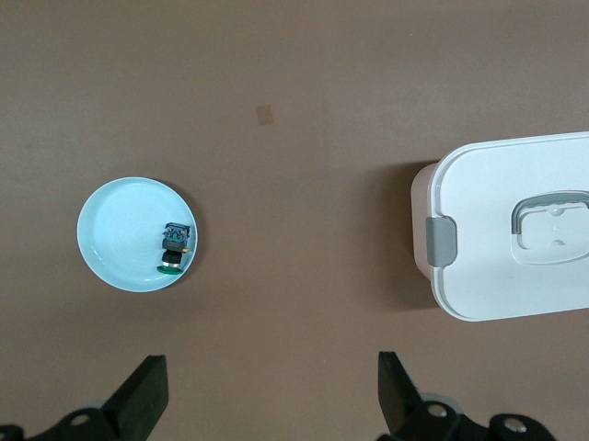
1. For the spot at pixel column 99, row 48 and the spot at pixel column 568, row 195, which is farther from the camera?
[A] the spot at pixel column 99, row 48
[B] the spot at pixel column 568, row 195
A
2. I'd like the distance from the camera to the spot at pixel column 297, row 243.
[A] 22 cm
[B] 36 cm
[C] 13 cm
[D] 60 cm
D
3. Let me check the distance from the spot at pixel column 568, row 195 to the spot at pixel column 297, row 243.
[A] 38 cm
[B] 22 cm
A
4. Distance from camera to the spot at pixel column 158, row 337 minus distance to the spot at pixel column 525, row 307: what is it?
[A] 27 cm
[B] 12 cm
B
